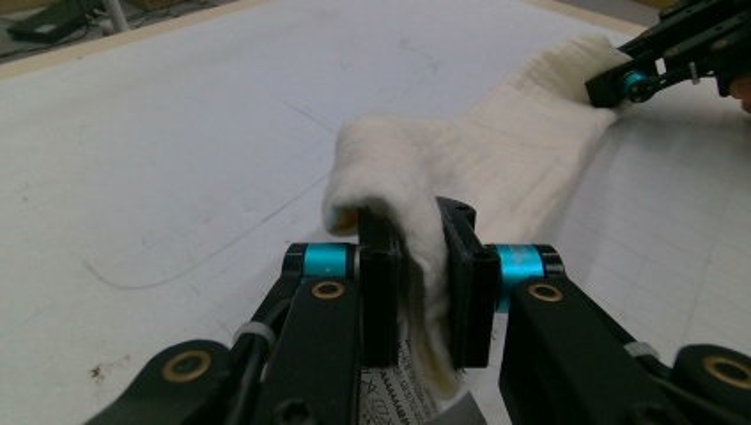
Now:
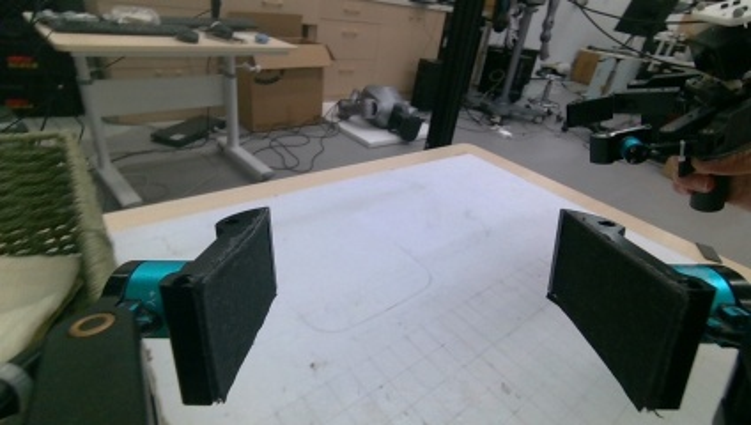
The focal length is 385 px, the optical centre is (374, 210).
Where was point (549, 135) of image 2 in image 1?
out of view
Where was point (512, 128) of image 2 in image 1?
out of view
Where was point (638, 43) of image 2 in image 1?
out of view
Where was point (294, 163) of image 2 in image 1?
hidden
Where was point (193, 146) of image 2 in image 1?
[72, 38]
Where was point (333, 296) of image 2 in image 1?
[162, 214]
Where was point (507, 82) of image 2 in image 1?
out of view
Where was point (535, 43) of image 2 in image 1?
out of view
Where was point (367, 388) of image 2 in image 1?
hidden
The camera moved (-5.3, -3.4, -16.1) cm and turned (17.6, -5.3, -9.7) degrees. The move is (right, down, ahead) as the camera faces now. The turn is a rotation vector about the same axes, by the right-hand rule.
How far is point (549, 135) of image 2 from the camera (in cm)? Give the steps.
Match in image 1: out of view, so can't triangulate
Depth ≈ 321.1 cm
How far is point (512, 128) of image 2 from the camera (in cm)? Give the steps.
Match in image 1: out of view, so can't triangulate
Depth ≈ 325.1 cm
